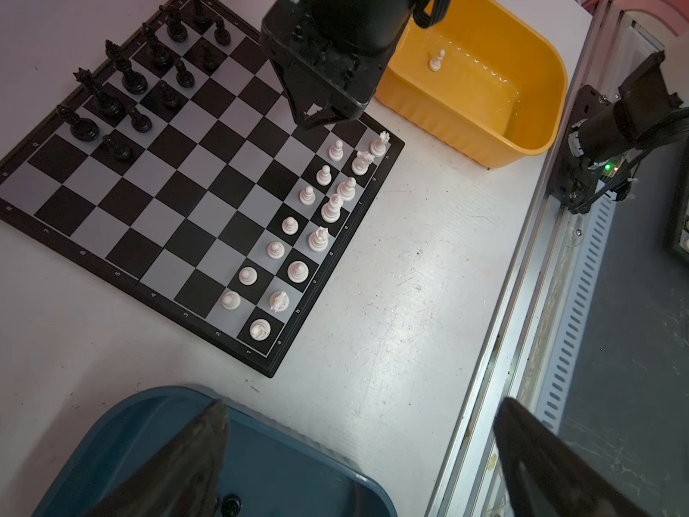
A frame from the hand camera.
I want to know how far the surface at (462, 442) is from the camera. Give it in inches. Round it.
It's about 13 inches away.
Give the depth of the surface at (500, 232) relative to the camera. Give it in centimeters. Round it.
Roughly 37 centimeters.
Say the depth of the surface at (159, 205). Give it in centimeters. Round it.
It's about 28 centimeters away.
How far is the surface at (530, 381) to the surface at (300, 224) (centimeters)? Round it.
33 centimeters
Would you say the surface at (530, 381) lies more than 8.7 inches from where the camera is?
yes
